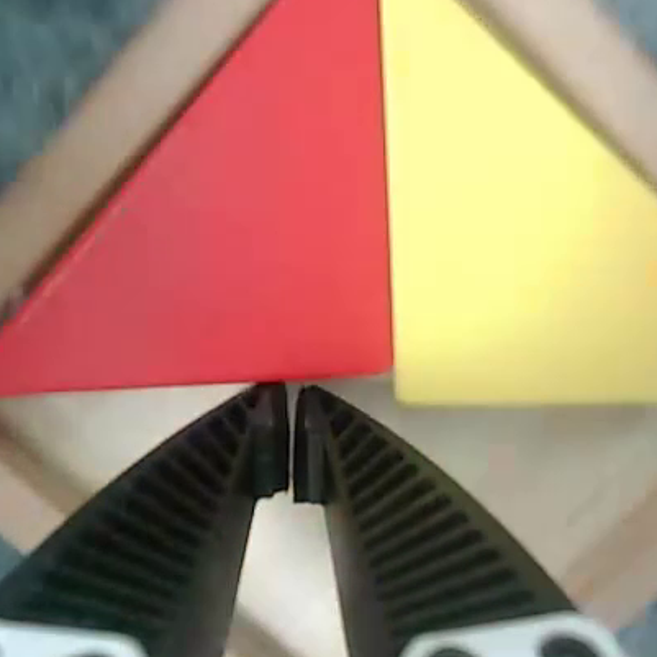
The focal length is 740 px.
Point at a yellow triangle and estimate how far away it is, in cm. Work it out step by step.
Location: (554, 285)
Endpoints: (396, 386), (618, 159)
Apparent size = sqrt((618 - 396)^2 + (386 - 159)^2) = 318 px
True size: about 4.9 cm
Distance from the camera = focal length * true size / apparent size = 740 * 4.9 / 318 = 11.4 cm
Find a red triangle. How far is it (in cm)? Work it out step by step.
Location: (235, 266)
Endpoints: (157, 143), (389, 337)
Apparent size = sqrt((389 - 157)^2 + (337 - 143)^2) = 302 px
True size: about 4.7 cm
Distance from the camera = focal length * true size / apparent size = 740 * 4.7 / 302 = 11.5 cm
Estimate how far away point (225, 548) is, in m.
0.10
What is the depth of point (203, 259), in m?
0.12
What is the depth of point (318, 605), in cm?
13.5
